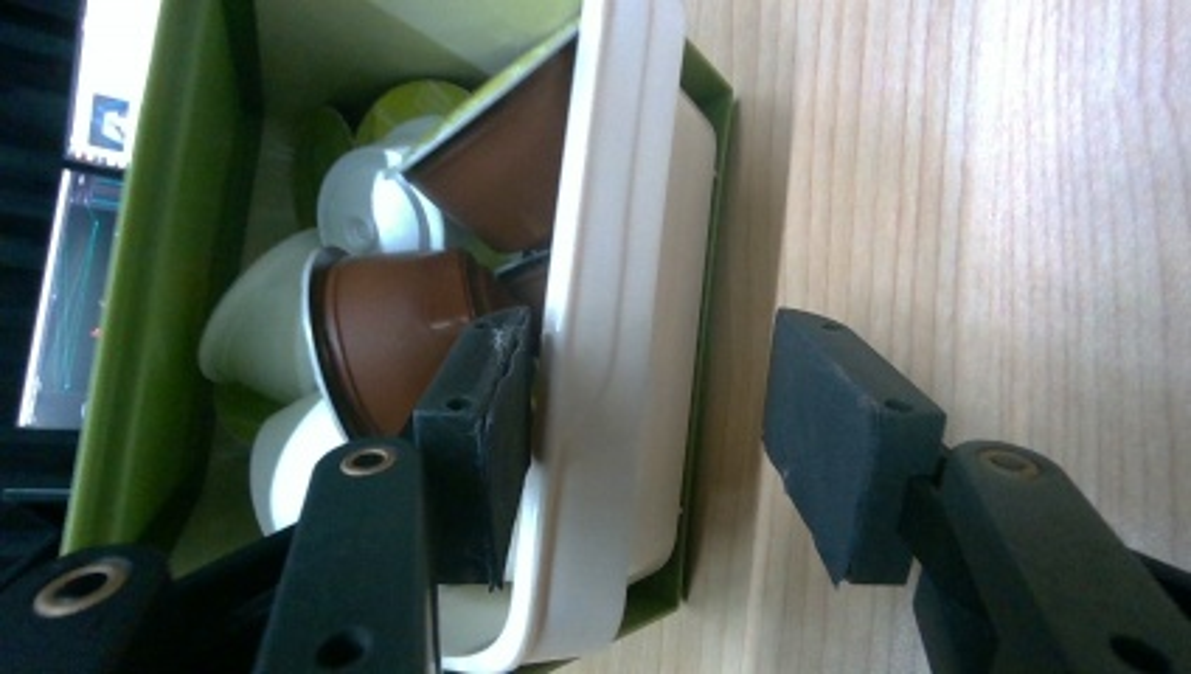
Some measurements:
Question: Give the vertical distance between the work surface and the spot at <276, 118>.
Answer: approx. 11.3 cm

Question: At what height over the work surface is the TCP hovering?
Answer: approx. 4.2 cm

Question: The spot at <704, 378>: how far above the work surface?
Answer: approx. 0.0 cm

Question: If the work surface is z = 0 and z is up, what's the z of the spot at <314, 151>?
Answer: approx. 10.1 cm

